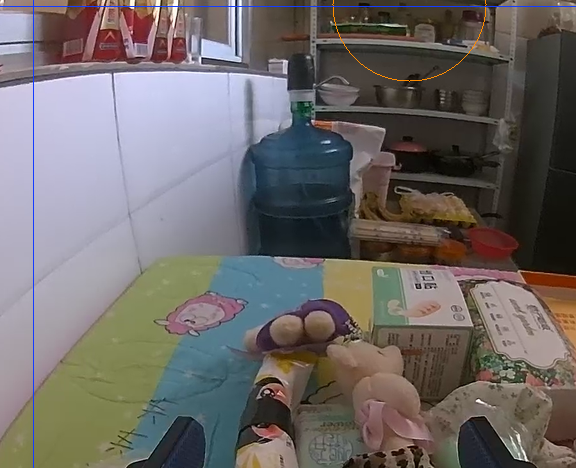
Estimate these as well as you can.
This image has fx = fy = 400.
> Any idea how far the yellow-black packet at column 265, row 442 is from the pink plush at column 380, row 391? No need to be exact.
0.07 meters
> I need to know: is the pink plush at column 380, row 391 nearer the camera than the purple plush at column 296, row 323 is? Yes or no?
yes
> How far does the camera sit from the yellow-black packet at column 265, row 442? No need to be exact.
0.18 meters
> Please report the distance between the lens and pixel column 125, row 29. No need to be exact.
0.44 meters
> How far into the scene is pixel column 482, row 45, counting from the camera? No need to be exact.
1.73 meters
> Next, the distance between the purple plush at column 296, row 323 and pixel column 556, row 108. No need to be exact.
1.92 meters
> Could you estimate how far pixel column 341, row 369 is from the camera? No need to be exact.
0.21 meters
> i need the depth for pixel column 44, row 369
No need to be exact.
0.32 meters
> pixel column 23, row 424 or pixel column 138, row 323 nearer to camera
pixel column 23, row 424
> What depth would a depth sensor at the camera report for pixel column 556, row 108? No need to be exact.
1.52 meters
